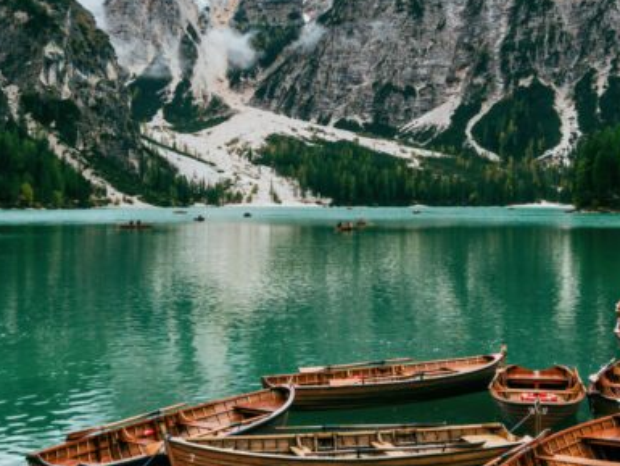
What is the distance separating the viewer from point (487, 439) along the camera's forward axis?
2634 centimetres

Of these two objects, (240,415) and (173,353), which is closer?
(240,415)

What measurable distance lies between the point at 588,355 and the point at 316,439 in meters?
23.2

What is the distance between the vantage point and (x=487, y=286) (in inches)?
2989

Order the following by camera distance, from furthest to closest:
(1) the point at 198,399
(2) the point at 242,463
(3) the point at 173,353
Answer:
1. (3) the point at 173,353
2. (1) the point at 198,399
3. (2) the point at 242,463

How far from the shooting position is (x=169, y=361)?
151 feet

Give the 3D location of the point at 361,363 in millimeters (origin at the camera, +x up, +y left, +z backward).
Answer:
(-5969, -2476, -39881)

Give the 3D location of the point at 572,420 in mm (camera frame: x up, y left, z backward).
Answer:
(-6836, -9667, -31305)

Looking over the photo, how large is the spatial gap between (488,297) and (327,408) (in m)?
35.6

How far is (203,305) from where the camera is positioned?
66541mm

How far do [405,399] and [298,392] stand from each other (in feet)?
15.1

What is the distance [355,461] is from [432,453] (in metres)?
2.35

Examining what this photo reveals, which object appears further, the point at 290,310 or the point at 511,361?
the point at 290,310

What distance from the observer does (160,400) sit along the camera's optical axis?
37.8 meters

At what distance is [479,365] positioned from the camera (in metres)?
37.3

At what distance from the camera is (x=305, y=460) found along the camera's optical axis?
80.6 ft

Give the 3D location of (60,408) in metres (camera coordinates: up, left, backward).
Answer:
(-7.14, 10.09, -36.79)

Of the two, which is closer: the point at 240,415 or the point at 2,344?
the point at 240,415

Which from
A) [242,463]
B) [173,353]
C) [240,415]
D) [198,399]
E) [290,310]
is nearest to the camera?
[242,463]

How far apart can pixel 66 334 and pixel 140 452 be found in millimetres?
29621

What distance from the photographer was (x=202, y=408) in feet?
99.9

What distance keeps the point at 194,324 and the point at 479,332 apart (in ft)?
61.0

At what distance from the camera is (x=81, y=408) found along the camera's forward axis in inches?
1447
